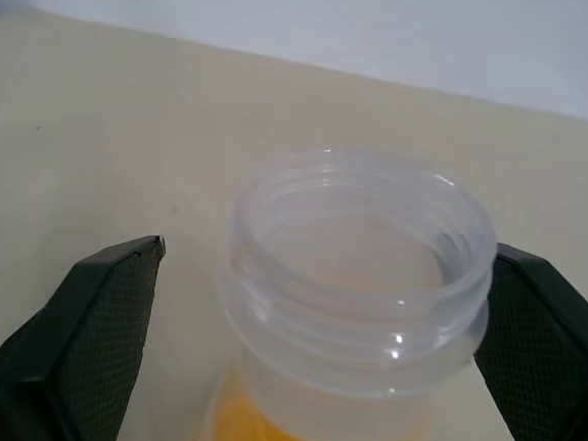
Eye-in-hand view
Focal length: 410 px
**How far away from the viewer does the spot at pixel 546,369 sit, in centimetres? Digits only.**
6.7

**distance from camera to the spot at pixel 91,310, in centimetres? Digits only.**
6.3

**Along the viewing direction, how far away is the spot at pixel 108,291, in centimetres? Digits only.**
6.8

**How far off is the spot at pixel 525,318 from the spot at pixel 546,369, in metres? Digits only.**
0.009

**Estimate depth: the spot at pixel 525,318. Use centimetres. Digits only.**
7.2

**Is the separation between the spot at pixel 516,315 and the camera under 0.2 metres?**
yep

